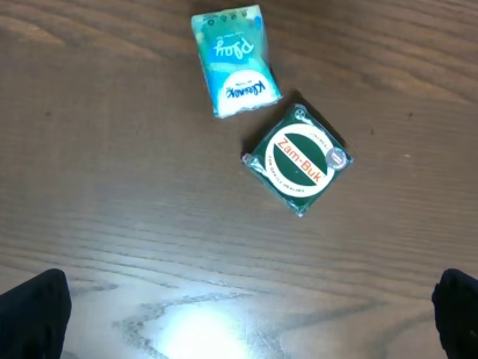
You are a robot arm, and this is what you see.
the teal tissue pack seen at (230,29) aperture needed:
4.9 cm
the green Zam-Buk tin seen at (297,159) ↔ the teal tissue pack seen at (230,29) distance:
10.9 cm
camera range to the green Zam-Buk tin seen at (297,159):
29.0 cm
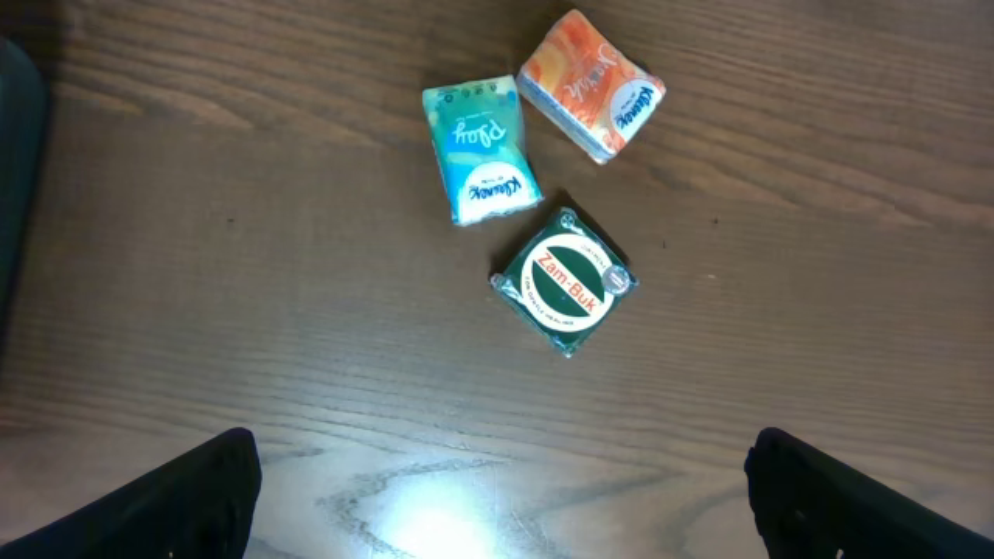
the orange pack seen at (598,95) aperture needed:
7.3 cm
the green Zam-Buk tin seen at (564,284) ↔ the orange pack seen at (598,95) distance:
10.9 cm
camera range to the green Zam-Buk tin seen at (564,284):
29.0 cm
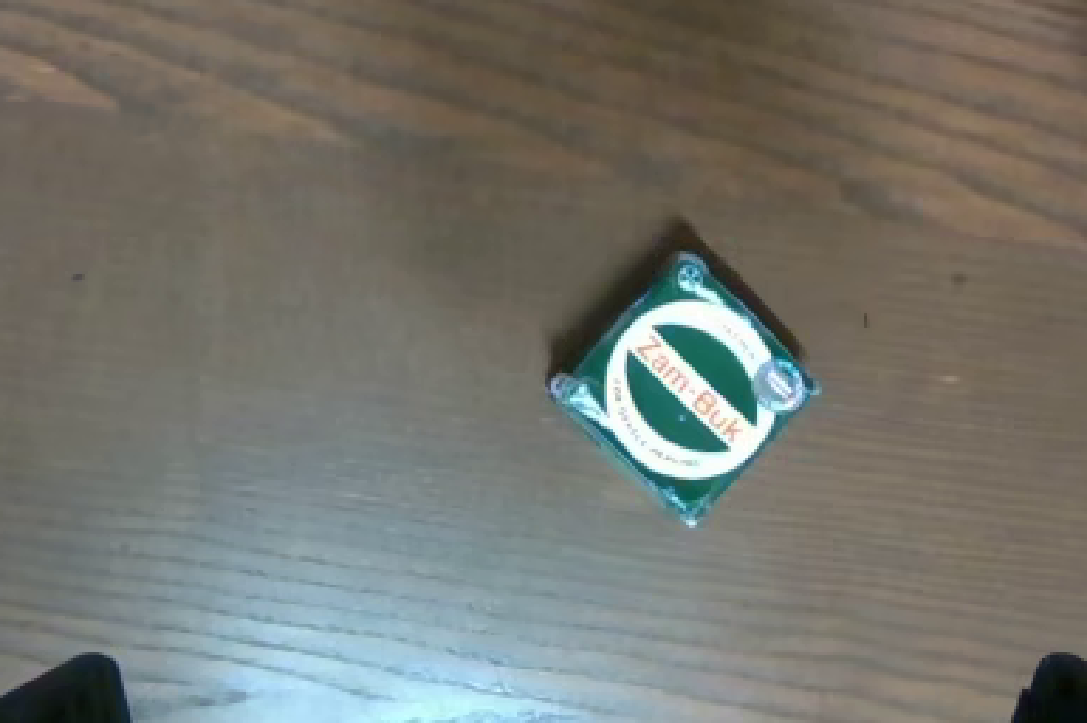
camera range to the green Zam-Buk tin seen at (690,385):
29.1 cm
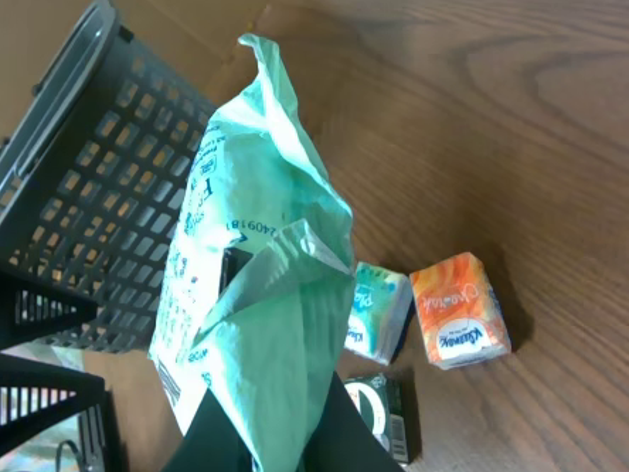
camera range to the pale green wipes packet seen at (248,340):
7.0 cm
